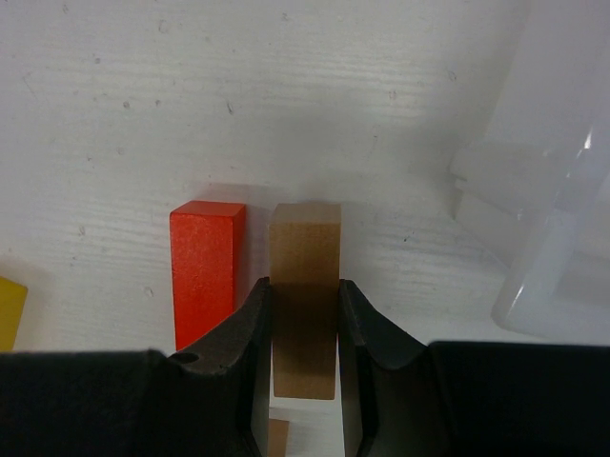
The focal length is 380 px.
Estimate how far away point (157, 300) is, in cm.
17.9
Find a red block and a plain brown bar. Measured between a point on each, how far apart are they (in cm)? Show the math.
Red block: pixel (206, 228), depth: about 14.1 cm
Plain brown bar: pixel (303, 228), depth: about 12.7 cm
Gap across the image: about 3.7 cm
Depth gap = 14.1 - 12.7 = 1.4 cm
Straight-line distance = sqrt(gap across the image^2 + depth gap^2) = sqrt(3.7^2 + 1.4^2) = 4.0 cm
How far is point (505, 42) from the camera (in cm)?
14.0
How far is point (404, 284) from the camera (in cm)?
17.1
